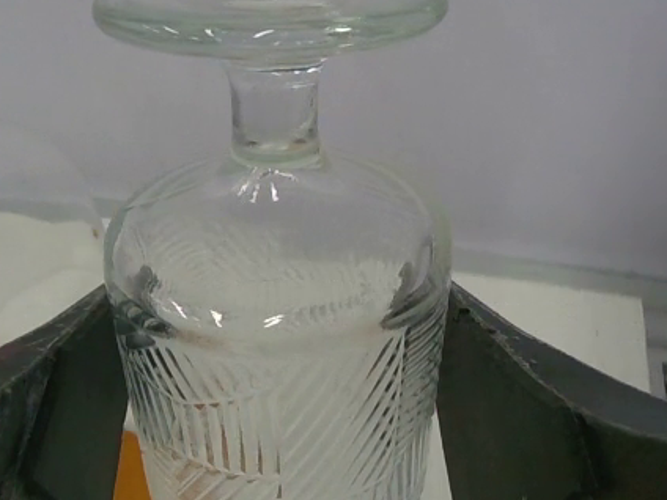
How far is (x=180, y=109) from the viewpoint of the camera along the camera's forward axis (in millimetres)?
464

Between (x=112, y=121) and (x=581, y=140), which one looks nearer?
(x=581, y=140)

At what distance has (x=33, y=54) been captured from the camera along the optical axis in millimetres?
461

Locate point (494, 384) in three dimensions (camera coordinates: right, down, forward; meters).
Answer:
(0.027, 0.022, 0.105)

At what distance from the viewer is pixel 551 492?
0.084 metres

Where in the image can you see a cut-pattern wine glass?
[274, 222]

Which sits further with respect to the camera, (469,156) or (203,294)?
(469,156)

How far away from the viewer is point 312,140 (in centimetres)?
10.7

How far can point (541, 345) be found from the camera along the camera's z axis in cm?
10.6

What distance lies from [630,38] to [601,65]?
20 millimetres

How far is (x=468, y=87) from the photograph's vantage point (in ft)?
1.265

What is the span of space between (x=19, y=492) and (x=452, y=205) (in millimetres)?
406

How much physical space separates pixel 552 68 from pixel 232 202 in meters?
0.309

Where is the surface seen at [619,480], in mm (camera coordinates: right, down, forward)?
(29, 24, 66)

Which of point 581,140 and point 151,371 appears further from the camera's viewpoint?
point 581,140

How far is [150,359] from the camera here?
4.20 inches

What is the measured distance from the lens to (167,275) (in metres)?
0.104
